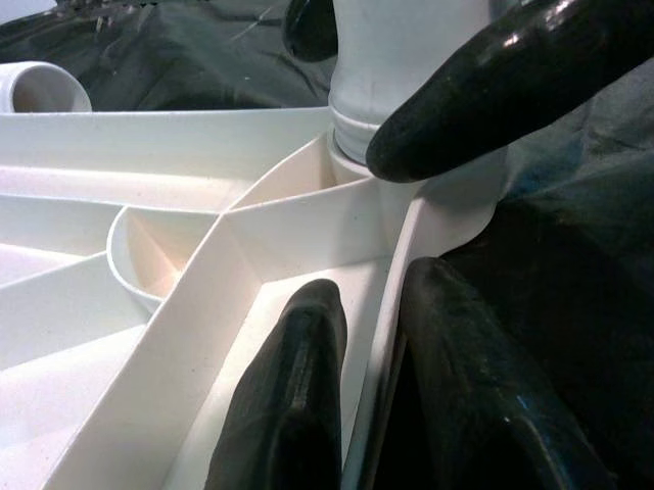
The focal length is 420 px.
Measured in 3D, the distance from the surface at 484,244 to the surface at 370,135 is 2.0 inches.
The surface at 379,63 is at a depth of 4.0 inches.
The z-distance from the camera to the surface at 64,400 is 5.5 inches.
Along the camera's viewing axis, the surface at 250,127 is 6.6 inches out.
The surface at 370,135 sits 4.6 inches from the camera.
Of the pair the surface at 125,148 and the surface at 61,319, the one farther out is the surface at 125,148.
